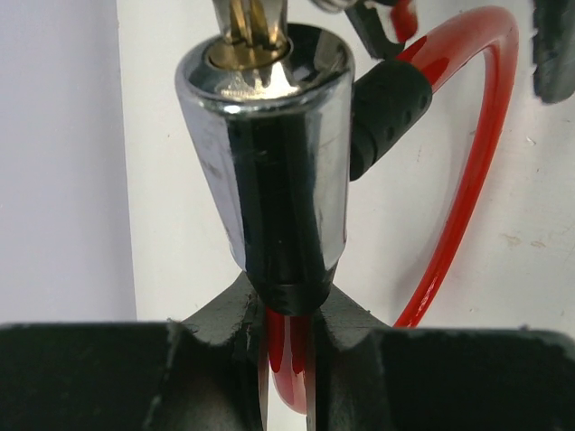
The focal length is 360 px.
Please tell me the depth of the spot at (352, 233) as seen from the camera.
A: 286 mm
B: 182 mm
A
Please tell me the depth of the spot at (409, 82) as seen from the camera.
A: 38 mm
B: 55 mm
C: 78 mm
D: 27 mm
C
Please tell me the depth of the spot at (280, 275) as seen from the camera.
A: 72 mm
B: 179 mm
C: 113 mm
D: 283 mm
A
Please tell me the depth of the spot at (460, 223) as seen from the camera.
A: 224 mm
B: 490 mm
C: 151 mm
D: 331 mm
A
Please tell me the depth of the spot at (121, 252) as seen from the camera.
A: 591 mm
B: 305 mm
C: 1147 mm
A
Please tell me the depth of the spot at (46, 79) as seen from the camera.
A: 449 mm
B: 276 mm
A
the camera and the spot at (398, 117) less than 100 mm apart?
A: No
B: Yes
B
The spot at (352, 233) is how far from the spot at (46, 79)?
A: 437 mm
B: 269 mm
A
